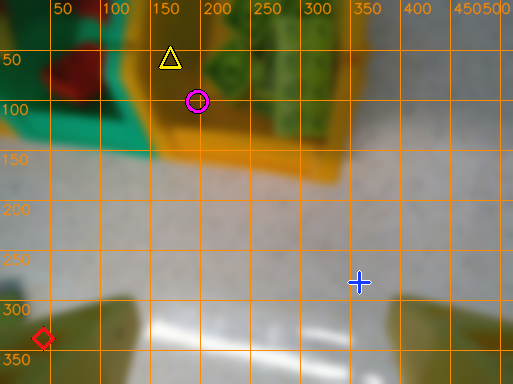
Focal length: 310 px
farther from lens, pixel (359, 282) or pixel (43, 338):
pixel (359, 282)
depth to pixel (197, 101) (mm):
230
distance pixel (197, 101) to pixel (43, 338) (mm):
189
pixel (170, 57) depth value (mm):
190
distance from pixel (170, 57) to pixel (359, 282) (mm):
189
